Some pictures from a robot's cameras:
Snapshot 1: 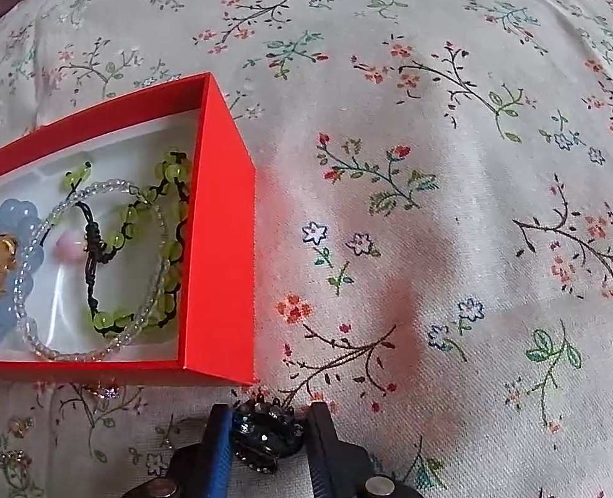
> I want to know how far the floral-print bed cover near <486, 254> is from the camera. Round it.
~13 cm
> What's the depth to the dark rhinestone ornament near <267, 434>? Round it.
~11 cm
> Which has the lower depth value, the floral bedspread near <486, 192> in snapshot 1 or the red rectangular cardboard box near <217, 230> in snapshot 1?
the red rectangular cardboard box
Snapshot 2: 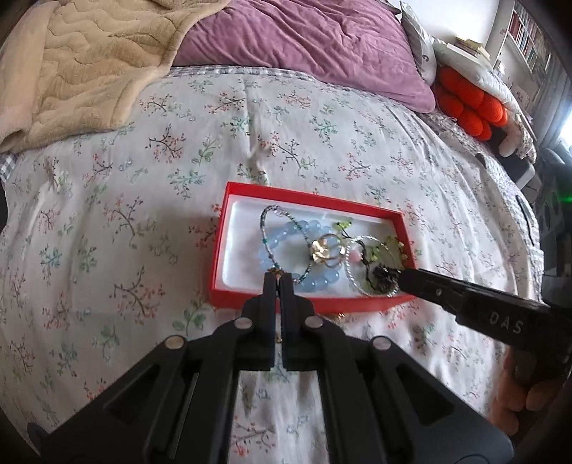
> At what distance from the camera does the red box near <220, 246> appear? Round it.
~16 cm
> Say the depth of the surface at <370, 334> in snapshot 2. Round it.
~19 cm
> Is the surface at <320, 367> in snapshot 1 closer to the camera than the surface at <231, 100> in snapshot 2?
yes
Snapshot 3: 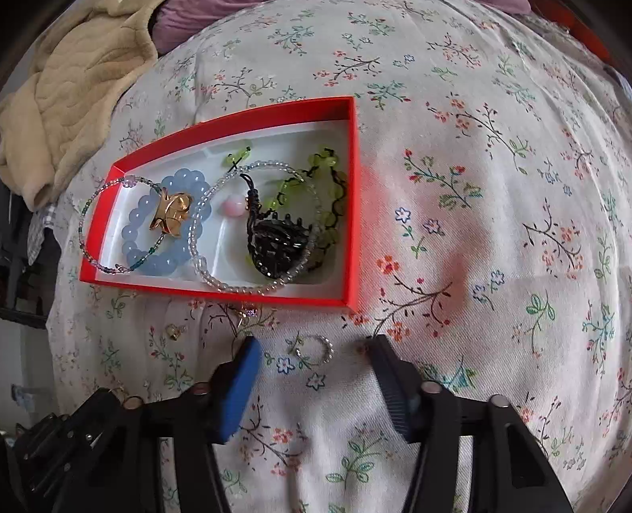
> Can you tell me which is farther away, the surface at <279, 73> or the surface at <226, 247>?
the surface at <279, 73>
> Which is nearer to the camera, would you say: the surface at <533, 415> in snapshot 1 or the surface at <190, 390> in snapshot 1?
the surface at <533, 415> in snapshot 1
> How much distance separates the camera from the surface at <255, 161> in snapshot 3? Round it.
~12 cm
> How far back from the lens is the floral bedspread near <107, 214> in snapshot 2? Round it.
~20 cm
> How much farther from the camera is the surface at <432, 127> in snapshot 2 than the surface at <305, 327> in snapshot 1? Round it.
39 cm
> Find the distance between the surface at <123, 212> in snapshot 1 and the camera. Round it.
~12 cm
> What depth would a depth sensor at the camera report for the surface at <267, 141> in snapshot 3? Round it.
~12 cm
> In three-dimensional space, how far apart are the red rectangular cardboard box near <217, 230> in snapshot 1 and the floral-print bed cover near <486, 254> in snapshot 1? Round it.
~9 cm
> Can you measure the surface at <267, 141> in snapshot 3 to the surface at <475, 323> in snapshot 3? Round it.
~14 cm
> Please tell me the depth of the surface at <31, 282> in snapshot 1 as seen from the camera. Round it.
~11 cm
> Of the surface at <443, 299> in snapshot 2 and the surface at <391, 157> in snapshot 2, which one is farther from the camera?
the surface at <391, 157> in snapshot 2
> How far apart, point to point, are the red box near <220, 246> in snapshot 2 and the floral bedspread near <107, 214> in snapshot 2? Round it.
~16 cm
